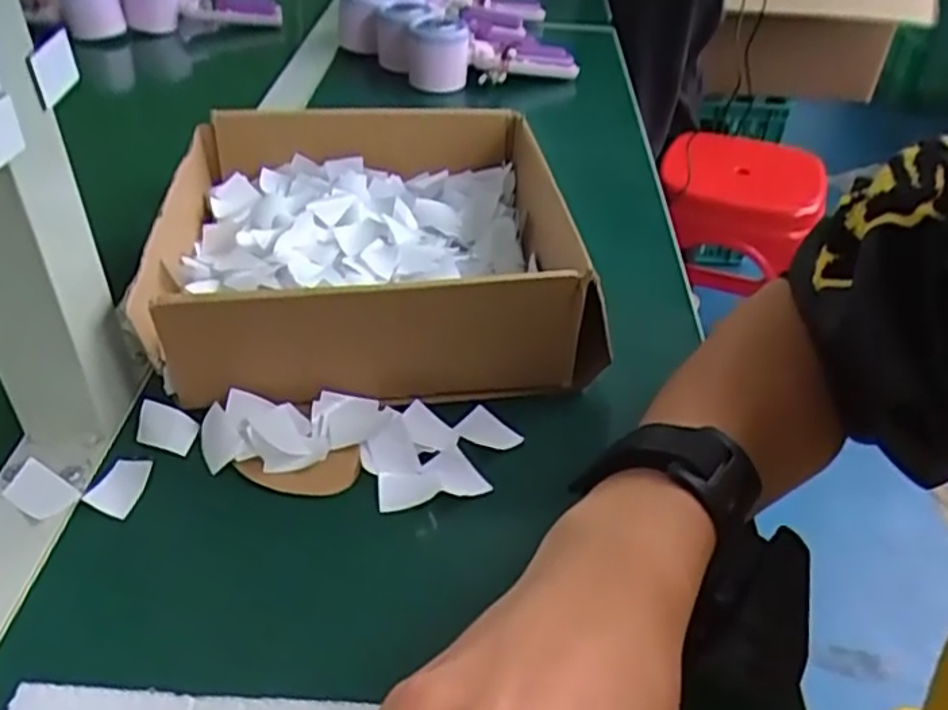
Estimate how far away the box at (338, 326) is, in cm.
45.9
